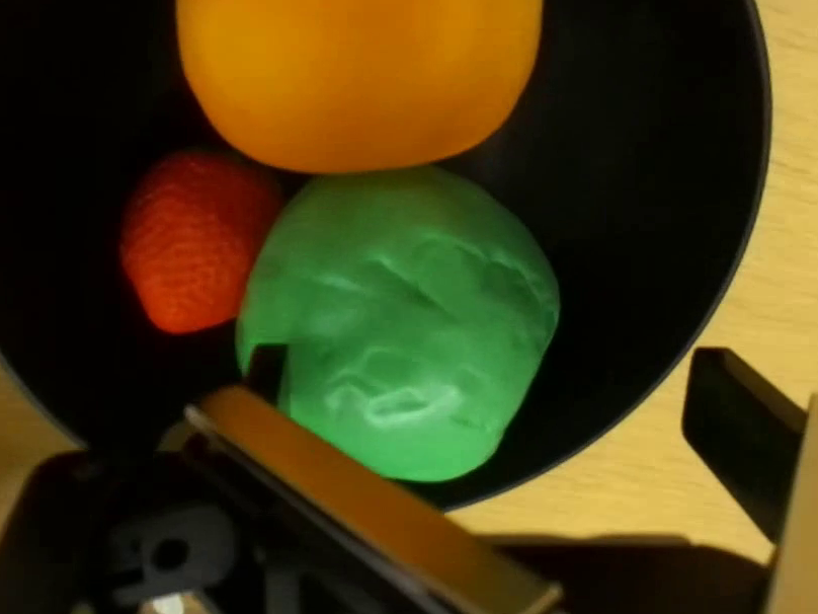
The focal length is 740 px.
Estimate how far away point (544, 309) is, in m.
0.17
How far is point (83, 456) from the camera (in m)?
0.11
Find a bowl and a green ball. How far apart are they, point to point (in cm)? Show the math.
Bowl: pixel (646, 153), depth: about 19.0 cm
Green ball: pixel (403, 314), depth: about 15.3 cm
Difference across the image: about 7.6 cm
Depth difference = 19.0 - 15.3 = 3.7 cm
Total distance = sqrt(difference across the image^2 + depth difference^2) = sqrt(7.6^2 + 3.7^2) = 8.5 cm
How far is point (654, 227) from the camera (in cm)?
19.3
